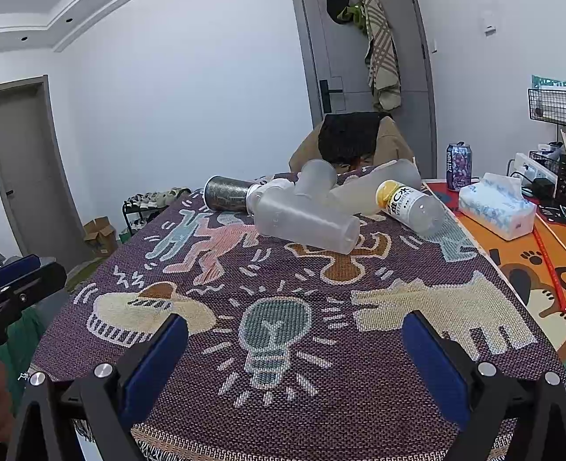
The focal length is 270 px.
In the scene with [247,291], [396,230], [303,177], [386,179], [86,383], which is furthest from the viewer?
[303,177]

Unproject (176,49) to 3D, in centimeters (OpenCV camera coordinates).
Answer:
(-83.3, -139.8, 163.5)

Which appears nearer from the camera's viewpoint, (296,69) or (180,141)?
(296,69)

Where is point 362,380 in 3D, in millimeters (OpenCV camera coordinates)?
(67, 128, 200)

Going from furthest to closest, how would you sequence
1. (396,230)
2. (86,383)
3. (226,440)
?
(396,230), (226,440), (86,383)

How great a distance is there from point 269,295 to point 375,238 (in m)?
0.20

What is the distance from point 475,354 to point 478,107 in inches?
53.89

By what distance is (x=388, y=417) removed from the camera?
0.526 feet

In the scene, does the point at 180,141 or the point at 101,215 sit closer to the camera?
the point at 180,141

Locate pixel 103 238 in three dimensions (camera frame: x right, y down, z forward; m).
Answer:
(-1.824, 0.069, 2.310)

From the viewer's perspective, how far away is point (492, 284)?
0.25 metres

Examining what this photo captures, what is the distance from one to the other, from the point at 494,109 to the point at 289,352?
1331mm

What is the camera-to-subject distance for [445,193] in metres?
0.55

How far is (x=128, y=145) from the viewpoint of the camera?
6.641 feet

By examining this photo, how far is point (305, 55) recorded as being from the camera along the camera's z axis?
157.7 cm

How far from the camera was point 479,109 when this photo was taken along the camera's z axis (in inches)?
39.25

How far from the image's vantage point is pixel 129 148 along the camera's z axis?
6.682 ft

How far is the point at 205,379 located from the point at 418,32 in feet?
7.09

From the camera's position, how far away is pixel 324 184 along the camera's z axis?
58.0 centimetres

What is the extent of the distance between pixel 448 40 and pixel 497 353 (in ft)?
5.59

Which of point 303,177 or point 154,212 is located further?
point 154,212

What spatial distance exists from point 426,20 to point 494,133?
1040 mm

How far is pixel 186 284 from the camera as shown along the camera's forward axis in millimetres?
381
